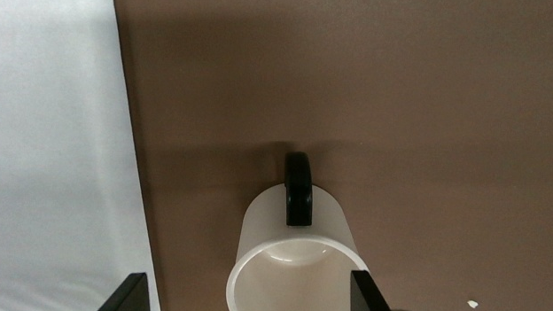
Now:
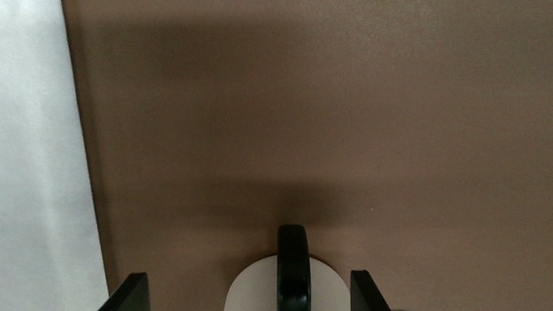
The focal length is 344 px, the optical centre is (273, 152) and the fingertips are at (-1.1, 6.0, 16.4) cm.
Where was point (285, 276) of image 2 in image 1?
[292, 183]
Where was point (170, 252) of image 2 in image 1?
[197, 187]
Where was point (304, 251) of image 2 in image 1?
[307, 168]
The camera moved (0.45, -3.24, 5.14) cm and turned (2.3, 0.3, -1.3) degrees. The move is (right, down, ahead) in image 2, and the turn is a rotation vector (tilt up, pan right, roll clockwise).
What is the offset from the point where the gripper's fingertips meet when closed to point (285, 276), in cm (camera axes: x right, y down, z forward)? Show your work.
Same point in image 1: (292, 183)
Lens distortion: small
Without the rotation = (292, 183) rotated by (-2.3, -0.3, 1.3) degrees = (289, 197)
Shift in y = 197 - 276 = -79 px
Pixels from centre = 197 - 152 = 45 px
Depth = (focal length * move down - pixels from centre * move ahead) / shift = (344 * (-3.24) - 45 * 5.14) / (-79) = (-1114.56 - 231.3) / (-79) = -1345.86 / (-79) = 17.0 cm
Right of the camera = (x - centre x) * depth / focal length = (285 - 273) * 17.0 / 344 = 0.6 cm
Down from the camera = (y - centre y) * depth / focal length = (276 - 152) * 17.0 / 344 = 6.1 cm
Offset = (right, down, depth) - fingertips = (0.6, 6.1, 17.0) - (-1.1, 6.0, 16.4) = (1.7, 0.1, 0.6) cm
Between the fingers? maybe
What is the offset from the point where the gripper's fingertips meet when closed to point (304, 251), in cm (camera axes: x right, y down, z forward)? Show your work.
Same point in image 1: (307, 168)
Lens distortion: small
Without the rotation = (307, 168) rotated by (-2.3, -0.3, 1.3) degrees = (305, 183)
Shift in y = 183 - 251 = -68 px
Pixels from centre = 183 - 152 = 31 px
Depth = (focal length * move down - pixels from centre * move ahead) / shift = (344 * (-3.24) - 31 * 5.14) / (-68) = (-1114.56 - 159.34) / (-68) = -1273.9 / (-68) = 18.7 cm
Right of the camera = (x - centre x) * depth / focal length = (304 - 273) * 18.7 / 344 = 1.7 cm
Down from the camera = (y - centre y) * depth / focal length = (251 - 152) * 18.7 / 344 = 5.4 cm
Offset = (right, down, depth) - fingertips = (1.7, 5.4, 18.7) - (-1.1, 6.0, 16.4) = (2.8, -0.6, 2.3) cm
Between the fingers? no
